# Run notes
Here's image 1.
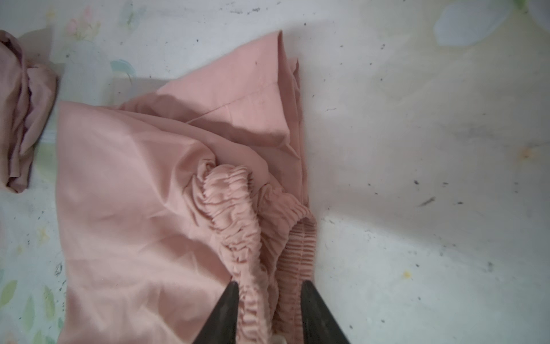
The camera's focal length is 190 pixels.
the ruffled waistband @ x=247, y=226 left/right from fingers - left by 1.3 centimetres
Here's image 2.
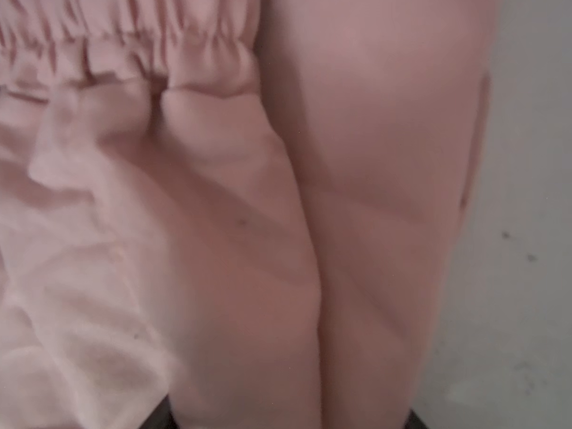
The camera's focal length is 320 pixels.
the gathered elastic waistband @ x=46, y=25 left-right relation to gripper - left
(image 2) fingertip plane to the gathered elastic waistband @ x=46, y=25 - 3.0 centimetres
